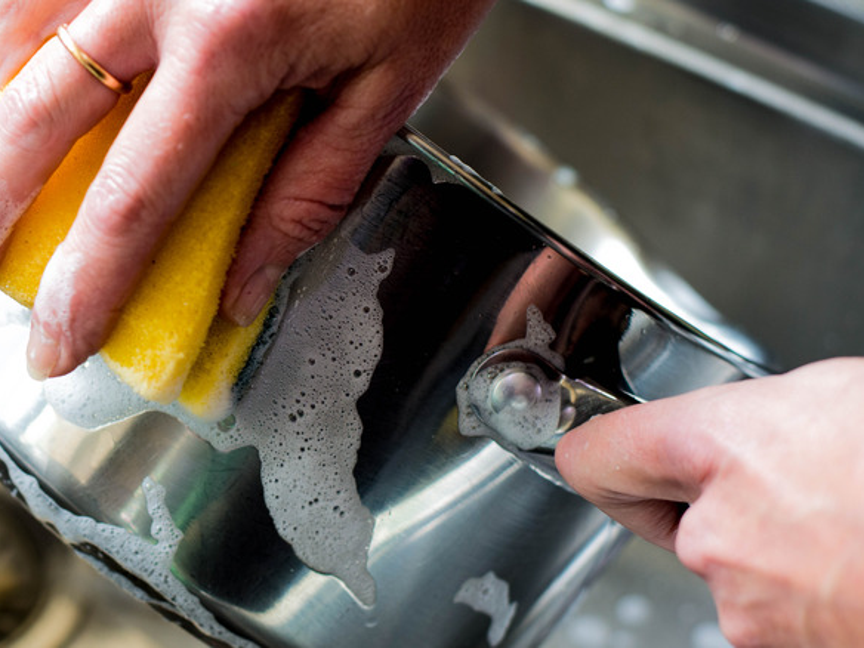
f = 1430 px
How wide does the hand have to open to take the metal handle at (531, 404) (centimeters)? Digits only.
2.6
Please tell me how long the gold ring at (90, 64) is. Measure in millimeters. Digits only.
21
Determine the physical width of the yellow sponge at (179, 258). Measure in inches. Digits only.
3.1
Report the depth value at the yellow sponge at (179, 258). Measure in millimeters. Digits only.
344
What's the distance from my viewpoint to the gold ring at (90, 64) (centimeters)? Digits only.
33.8
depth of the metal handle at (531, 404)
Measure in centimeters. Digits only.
35.7
